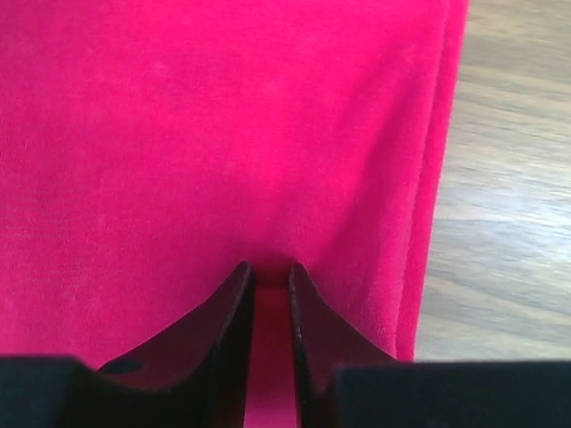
Euclidean distance the red t-shirt seen at (136, 94) to the spot at pixel (178, 298) = 63 millimeters.
the red t-shirt seen at (136, 94) depth (from camera) = 148 millimeters.
closest between the spot at pixel (444, 404) and the spot at pixel (218, 14) = The spot at pixel (444, 404).
camera-to-spot at pixel (178, 298) distance = 153 millimeters.
the spot at pixel (144, 15) depth estimate = 146 millimeters.
3D distance between the spot at pixel (104, 334) and the spot at pixel (375, 102) = 110 millimeters.
